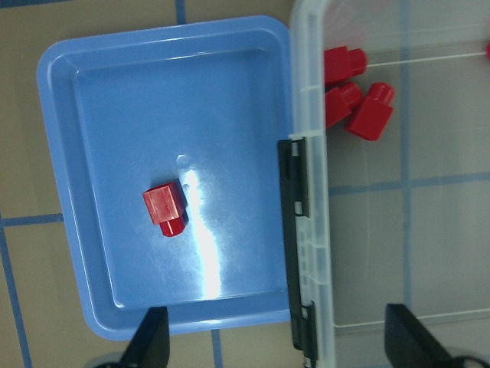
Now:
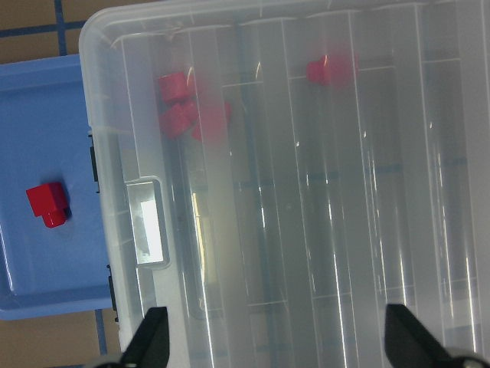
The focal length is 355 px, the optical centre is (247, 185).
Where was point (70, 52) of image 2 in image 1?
[191, 18]
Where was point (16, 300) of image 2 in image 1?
[124, 318]
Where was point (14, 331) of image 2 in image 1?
[117, 350]
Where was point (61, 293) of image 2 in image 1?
[175, 309]
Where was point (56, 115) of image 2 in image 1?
[173, 99]
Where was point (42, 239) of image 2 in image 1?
[153, 248]
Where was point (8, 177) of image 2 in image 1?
[112, 174]
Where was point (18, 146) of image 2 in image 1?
[126, 137]
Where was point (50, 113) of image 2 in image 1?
[166, 97]
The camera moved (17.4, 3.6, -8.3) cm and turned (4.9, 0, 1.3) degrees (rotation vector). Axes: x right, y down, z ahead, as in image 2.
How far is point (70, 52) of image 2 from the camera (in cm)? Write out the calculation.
Same point in image 1: (191, 18)
Lens distortion: small
Without the rotation = (191, 18) rotated by (-4.9, 0, -1.3) degrees = (190, 55)
Shift in x = 190 - 70 = 120 px
Pixels from centre = 190 - 247 = -57 px
Depth = (focal length * move right - pixels from centre * move ahead) / shift = (355 * 17.4 - (-57) * (-8.3)) / 120 = (6177 - 473.1) / 120 = 5703.9 / 120 = 47.5 cm
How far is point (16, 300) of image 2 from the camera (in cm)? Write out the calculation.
Same point in image 1: (124, 318)
Lens distortion: small
Without the rotation = (124, 318) rotated by (-4.9, 0, -1.3) degrees = (123, 357)
Shift in x = 123 - 16 = 107 px
Pixels from centre = 123 - 247 = -124 px
Depth = (focal length * move right - pixels from centre * move ahead) / shift = (355 * 17.4 - (-124) * (-8.3)) / 107 = (6177 - 1029.2) / 107 = 5147.8 / 107 = 48.1 cm
